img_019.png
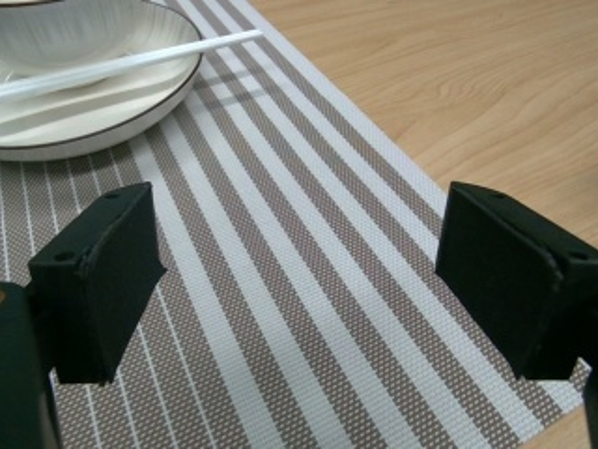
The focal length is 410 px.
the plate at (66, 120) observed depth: 25.0 centimeters
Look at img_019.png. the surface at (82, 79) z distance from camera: 23.0 centimeters
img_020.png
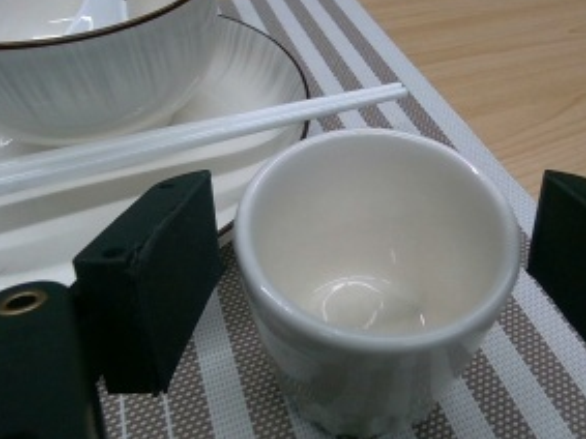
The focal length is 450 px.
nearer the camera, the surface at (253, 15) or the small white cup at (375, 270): the small white cup at (375, 270)
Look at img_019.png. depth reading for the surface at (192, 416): 15.3 centimeters
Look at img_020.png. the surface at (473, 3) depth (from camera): 31.1 centimeters
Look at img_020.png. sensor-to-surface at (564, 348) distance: 14.5 centimeters
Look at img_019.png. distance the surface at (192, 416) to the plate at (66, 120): 20.2 centimeters
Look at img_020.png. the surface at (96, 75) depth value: 15.2 centimeters
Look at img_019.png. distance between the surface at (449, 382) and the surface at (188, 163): 17.8 centimeters
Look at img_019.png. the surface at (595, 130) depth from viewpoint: 27.9 centimeters
